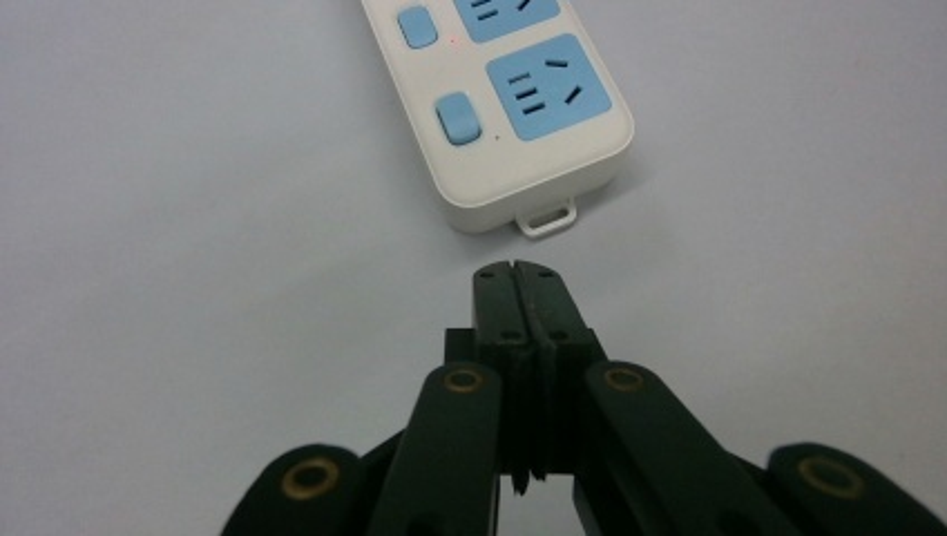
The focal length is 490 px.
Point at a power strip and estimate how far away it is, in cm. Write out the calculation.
Pixel: (525, 123)
Edge pixels: (416, 133), (601, 59)
Size in the image = sqrt((601 - 416)^2 + (133 - 59)^2) = 199 px
Physical size ≈ 6.9 cm
Depth = focal length * physical size / size in the image = 490 * 6.9 / 199 = 17.0 cm
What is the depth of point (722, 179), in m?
0.186
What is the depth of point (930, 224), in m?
0.177
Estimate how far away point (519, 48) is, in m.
0.171
